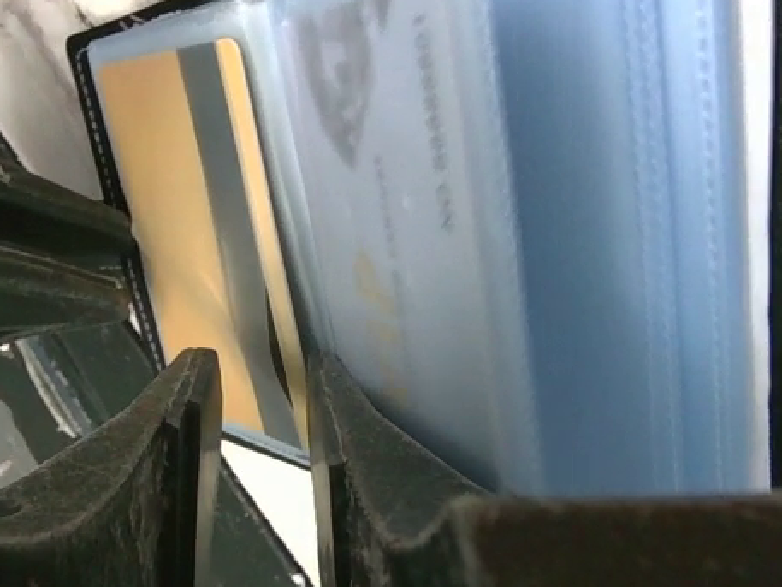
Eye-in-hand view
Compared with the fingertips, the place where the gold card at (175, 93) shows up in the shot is higher.
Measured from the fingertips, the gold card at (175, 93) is 5.8 centimetres away.
